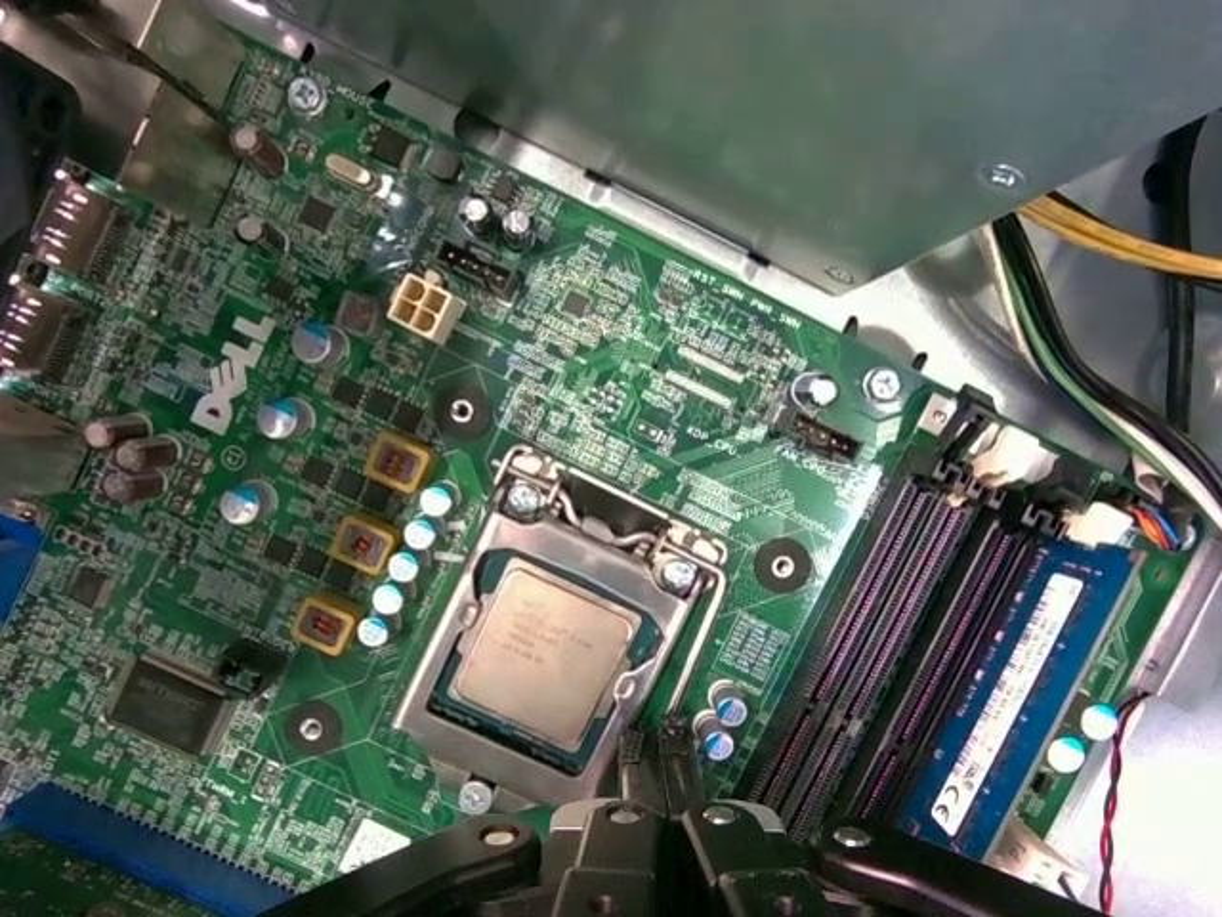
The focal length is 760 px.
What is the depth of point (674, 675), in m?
0.16
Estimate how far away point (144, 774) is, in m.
0.16
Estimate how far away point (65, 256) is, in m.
0.15
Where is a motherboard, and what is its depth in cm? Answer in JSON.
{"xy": [464, 486], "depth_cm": 15.8}
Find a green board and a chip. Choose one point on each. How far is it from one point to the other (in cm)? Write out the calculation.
Green board: pixel (625, 362), depth ≈ 15.9 cm
Chip: pixel (176, 707), depth ≈ 15.7 cm
Offset across the image ≈ 11.9 cm
Depth offset = 15.9 − 15.7 = 0.2 cm
Distance = √(offset across the image² + depth offset²) = √(11.9² + 0.2²) = 11.9 cm
